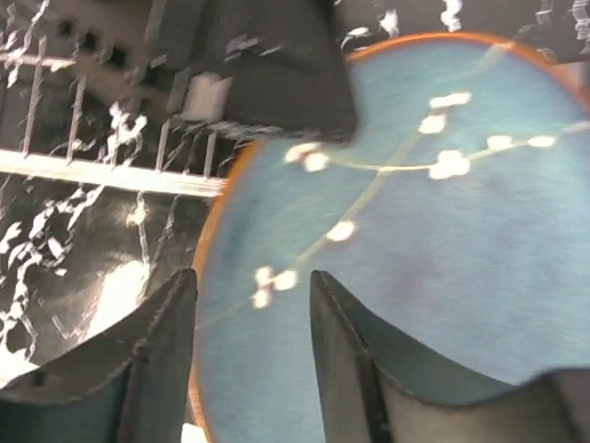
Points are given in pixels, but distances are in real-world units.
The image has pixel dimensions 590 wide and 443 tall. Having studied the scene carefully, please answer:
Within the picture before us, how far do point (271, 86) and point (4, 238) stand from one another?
0.917 feet

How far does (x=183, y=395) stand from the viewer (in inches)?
4.68

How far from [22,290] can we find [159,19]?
291 mm

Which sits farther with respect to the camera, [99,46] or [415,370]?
[99,46]

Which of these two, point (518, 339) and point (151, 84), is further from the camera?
point (518, 339)

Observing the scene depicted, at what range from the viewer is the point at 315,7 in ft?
0.48

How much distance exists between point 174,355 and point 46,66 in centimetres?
31.6

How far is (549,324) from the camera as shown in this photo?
9.82 inches

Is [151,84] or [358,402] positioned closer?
[358,402]

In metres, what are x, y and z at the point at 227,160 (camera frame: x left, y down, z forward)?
(0.044, -0.039, 0.337)

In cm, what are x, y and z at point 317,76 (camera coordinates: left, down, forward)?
(-0.7, -4.4, 16.1)

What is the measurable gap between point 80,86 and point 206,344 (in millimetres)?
243

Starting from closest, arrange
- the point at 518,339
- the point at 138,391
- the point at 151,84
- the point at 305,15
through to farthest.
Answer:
the point at 138,391 < the point at 151,84 < the point at 305,15 < the point at 518,339

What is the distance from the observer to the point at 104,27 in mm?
123

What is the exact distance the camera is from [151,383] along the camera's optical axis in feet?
0.27

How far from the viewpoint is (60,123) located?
34.5 cm

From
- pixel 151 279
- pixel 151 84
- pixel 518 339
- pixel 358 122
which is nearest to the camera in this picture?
pixel 151 84

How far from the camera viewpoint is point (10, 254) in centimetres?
33.8

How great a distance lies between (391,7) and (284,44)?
232 mm

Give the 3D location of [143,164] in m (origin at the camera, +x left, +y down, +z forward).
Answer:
(0.100, -0.038, 0.340)

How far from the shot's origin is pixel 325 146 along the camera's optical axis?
19.2 cm

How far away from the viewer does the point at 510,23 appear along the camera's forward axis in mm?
337

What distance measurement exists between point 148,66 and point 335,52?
69 millimetres
